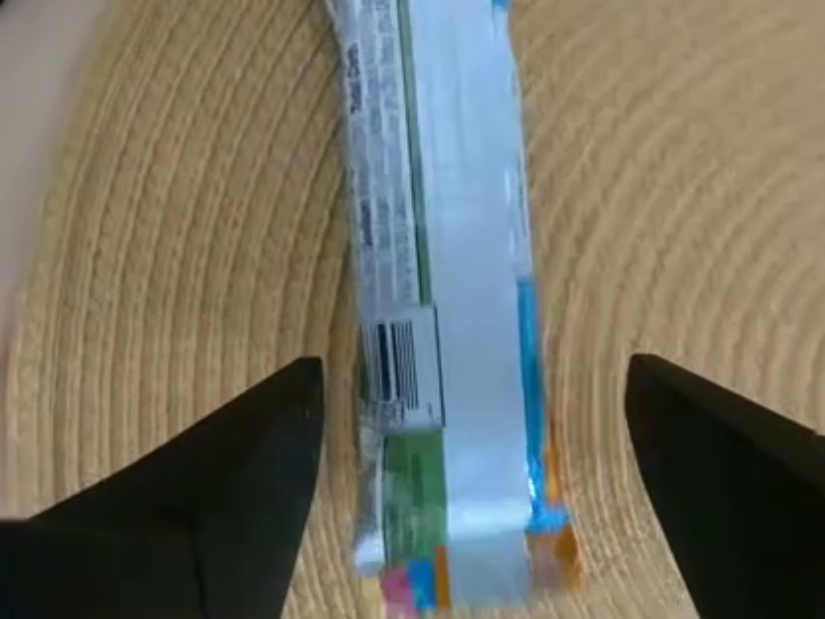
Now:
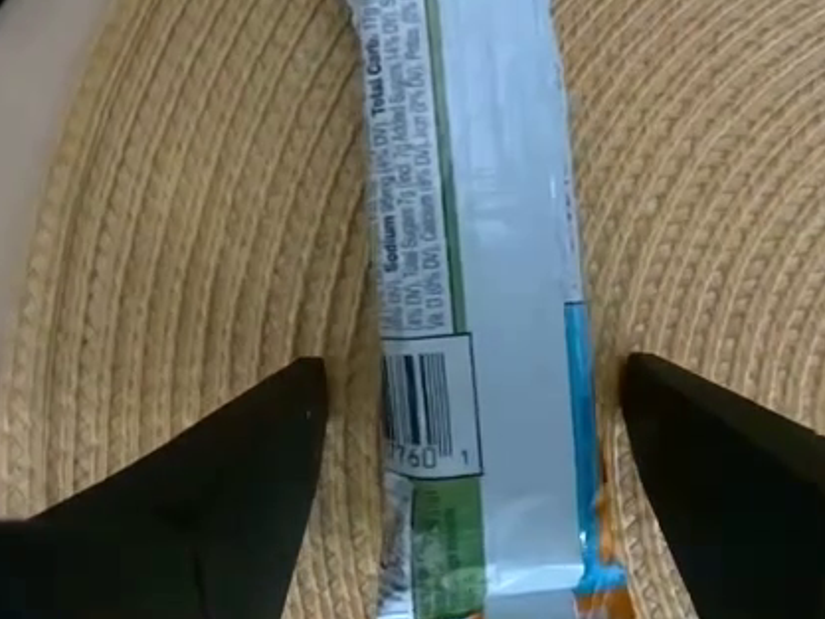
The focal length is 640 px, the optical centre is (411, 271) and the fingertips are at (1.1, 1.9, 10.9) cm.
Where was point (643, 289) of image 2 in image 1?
[590, 271]
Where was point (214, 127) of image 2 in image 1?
[209, 122]
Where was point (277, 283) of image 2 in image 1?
[265, 263]
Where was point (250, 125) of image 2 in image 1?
[241, 121]
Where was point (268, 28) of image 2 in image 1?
[258, 34]
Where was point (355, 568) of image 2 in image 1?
[333, 518]
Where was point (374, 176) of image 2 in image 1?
[352, 165]
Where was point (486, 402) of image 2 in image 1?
[448, 364]
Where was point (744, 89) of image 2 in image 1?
[683, 96]
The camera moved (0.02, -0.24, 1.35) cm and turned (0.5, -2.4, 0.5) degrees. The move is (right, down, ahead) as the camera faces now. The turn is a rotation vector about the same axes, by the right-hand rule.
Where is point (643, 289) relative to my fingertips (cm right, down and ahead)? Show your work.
In image 1: (590, 271)
Lens distortion: small
With the camera's turn undone = (590, 271) rotated by (-0.5, 2.4, -0.5) degrees = (619, 275)
Parallax in x = 619 - 643 = -24 px
Pixels from centre = 619 - 411 = 208 px
Depth = (focal length · move right - pixels from centre · move ahead) / parallax = (640 · 0.02 - 208 · 1.35) / (-24) = (12.8 - 280.8) / (-24) = -268 / (-24) = 11.2 cm
Right of the camera = (x - centre x) · depth / focal length = (643 - 411) · 11.2 / 640 = 4.1 cm
Down from the camera = (y - centre y) · depth / focal length = (289 - 271) · 11.2 / 640 = 0.3 cm
Offset = (right, down, depth) - fingertips = (4.1, 0.3, 11.2) - (1.1, 1.9, 10.9) = (3.0, -1.6, 0.3) cm
Would closing now pinch that exact spot? maybe
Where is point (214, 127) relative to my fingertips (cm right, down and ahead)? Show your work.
In image 1: (209, 122)
Lens distortion: small
With the camera's turn undone = (209, 122) rotated by (-0.5, 2.4, -0.5) degrees = (237, 131)
Parallax in x = 237 - 214 = 23 px
Pixels from centre = 237 - 411 = -174 px
Depth = (focal length · move right - pixels from centre · move ahead) / parallax = (640 · 0.02 - (-174) · 1.35) / 23 = (12.8 - (-234.9)) / 23 = 247.7 / 23 = 10.8 cm
Right of the camera = (x - centre x) · depth / focal length = (214 - 411) · 10.8 / 640 = -3.3 cm
Down from the camera = (y - centre y) · depth / focal length = (127 - 271) · 10.8 / 640 = -2.4 cm
Offset = (right, down, depth) - fingertips = (-3.3, -2.4, 10.8) - (1.1, 1.9, 10.9) = (-4.4, -4.3, -0.1) cm
Would closing now pinch that exact spot? no
